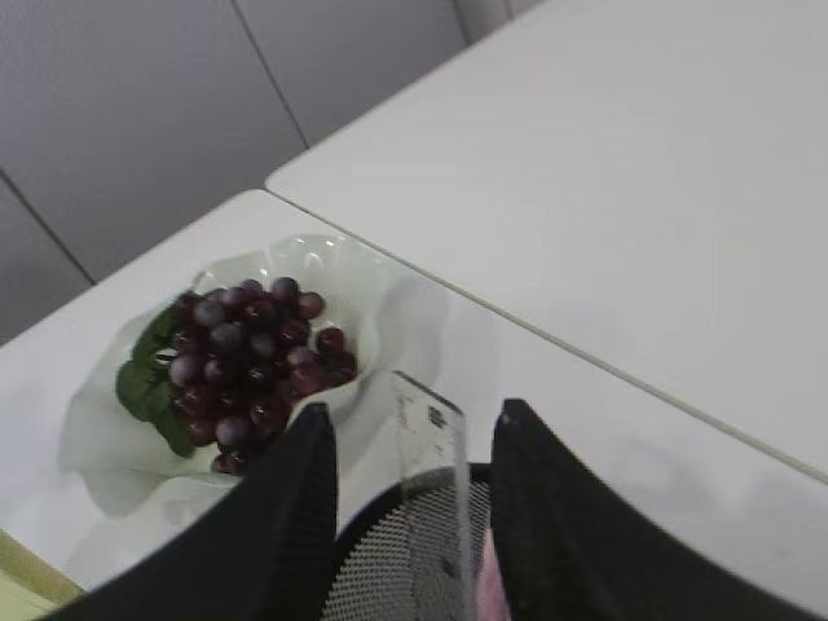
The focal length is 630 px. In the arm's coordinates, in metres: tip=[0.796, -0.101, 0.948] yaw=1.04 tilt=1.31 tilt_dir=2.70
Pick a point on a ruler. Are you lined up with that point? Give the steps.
Ruler: at (434, 472)
Going straight down, the gripper lands at: (492, 579)
Error right in the picture ≈ -0.008 m
Error up in the picture ≈ 0.019 m
Picture right, in the arm's axes = (cos(yaw), sin(yaw)) = (cos(1.04), sin(1.04)) = (0.506, 0.862)
Picture up, in the arm's axes = (-sin(yaw), cos(yaw)) = (-0.862, 0.506)
Move = error right · picture right + error up · picture up = -0.008 · (0.506, 0.862) + 0.019 · (-0.862, 0.506) = (-0.020, 0.003) m
Goal = tip + move = (0.796, -0.101) + (-0.020, 0.003) = (0.776, -0.098) m
Length of the move = √((-0.020)² + 0.003²) = 0.02022 m
Lined up (within 0.02 m)? 0.02022 ≥ 0.02, so no
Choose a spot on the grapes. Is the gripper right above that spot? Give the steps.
Grapes: at (246, 360)
Going straight down, the gripper lands at: (492, 579)
Error right in the picture ≈ -0.142 m
Error up in the picture ≈ 0.181 m
Picture right, in the arm's axes = (cos(yaw), sin(yaw)) = (cos(1.04), sin(1.04)) = (0.506, 0.862)
Picture up, in the arm's axes = (-sin(yaw), cos(yaw)) = (-0.862, 0.506)
Move = error right · picture right + error up · picture up = -0.142 · (0.506, 0.862) + 0.181 · (-0.862, 0.506) = (-0.228, -0.031) m
Goal = tip + move = (0.796, -0.101) + (-0.228, -0.031) = (0.568, -0.132) m
Length of the move = √((-0.228)² + (-0.031)²) = 0.230 m
Lined up (within 0.02 m)? 0.230 ≥ 0.02, so no
